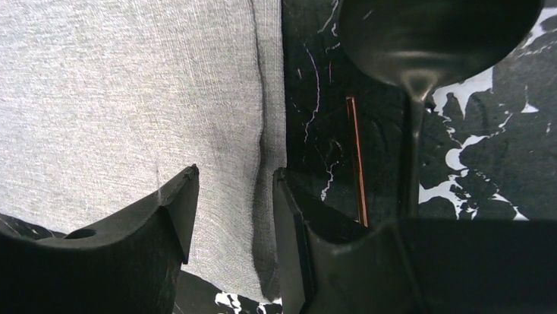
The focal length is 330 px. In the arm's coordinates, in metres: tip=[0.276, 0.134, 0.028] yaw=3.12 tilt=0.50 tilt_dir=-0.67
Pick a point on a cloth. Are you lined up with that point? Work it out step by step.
Cloth: at (105, 61)
Where the gripper would land: (243, 159)
Error right in the image ≈ -0.075 m
Error up in the image ≈ 0.038 m
Image right, in the arm's axes = (cos(yaw), sin(yaw)) = (cos(3.12), sin(3.12)) = (-1.000, 0.022)
Image up, in the arm's axes = (-sin(yaw), cos(yaw)) = (-0.022, -1.000)
Move = error right × image right + error up × image up = -0.075 × (-1.000, 0.022) + 0.038 × (-0.022, -1.000) = (0.074, -0.040) m
Target = tip + move = (0.276, 0.134) + (0.074, -0.040) = (0.350, 0.094) m
Length of the move = √(0.074² + (-0.040)²) = 0.084 m
Lined up (within 0.02 m)? 0.084 ≥ 0.02, so no
